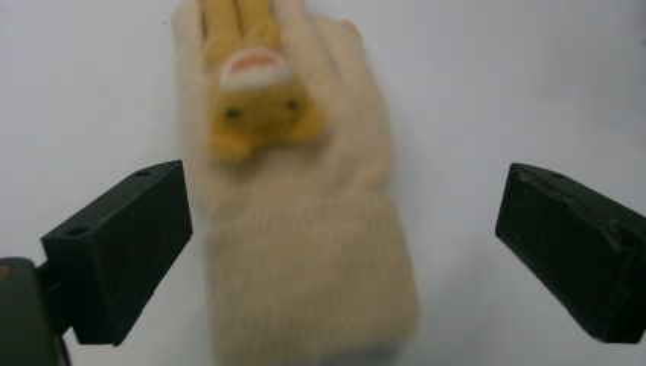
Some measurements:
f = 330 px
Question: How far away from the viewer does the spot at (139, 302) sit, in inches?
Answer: 2.7 in from the camera.

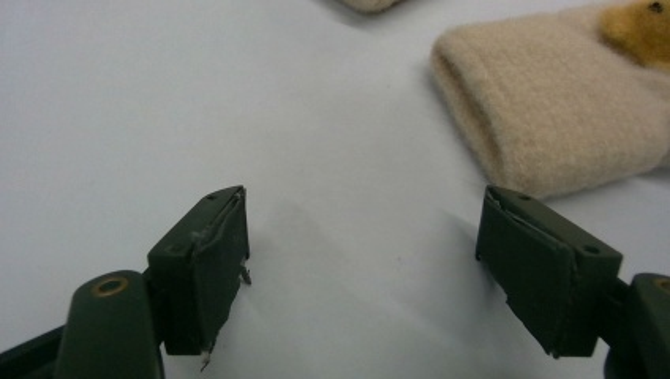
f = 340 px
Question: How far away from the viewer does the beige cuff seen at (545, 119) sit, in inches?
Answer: 4.2 in from the camera.

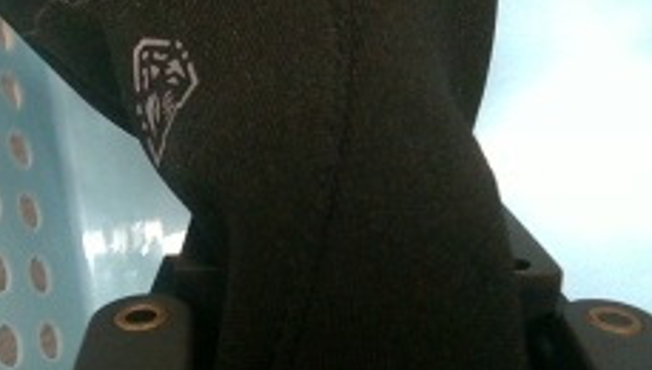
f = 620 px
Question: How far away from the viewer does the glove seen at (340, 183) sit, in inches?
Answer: 2.8 in from the camera.

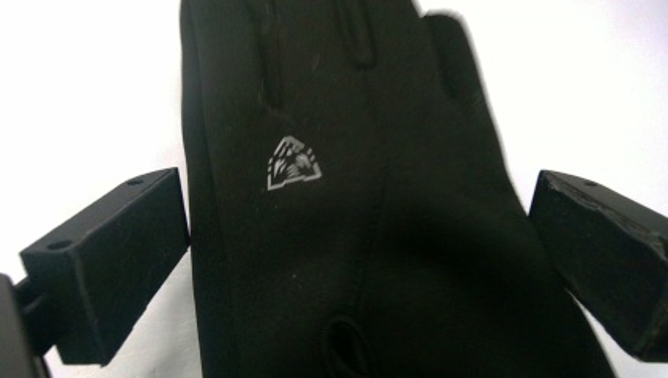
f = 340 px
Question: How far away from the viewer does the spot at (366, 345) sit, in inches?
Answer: 3.8 in from the camera.

